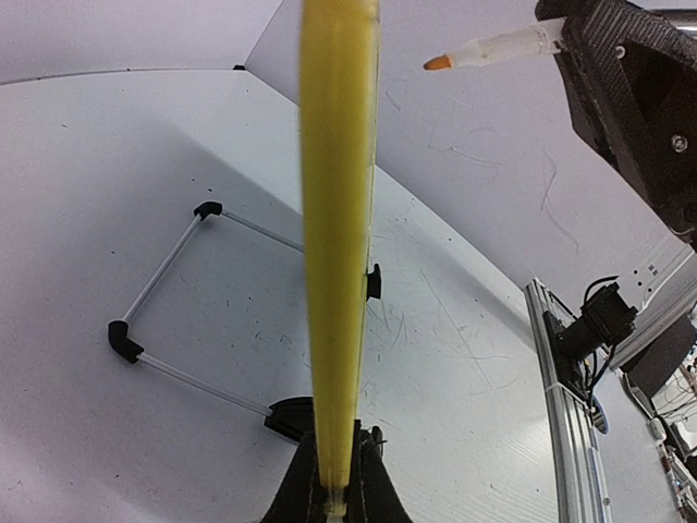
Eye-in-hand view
Relative to my fingertips, how far to the side is the marker at (x=540, y=38), in centimetres?
Right 5.4 cm.
The yellow strip at (x=340, y=38) closer than 6 cm to the fingertips?
Nope.
Forward gap along the tool axis between gripper tips and the marker at (x=540, y=38), in centimetres?
3.4 cm.
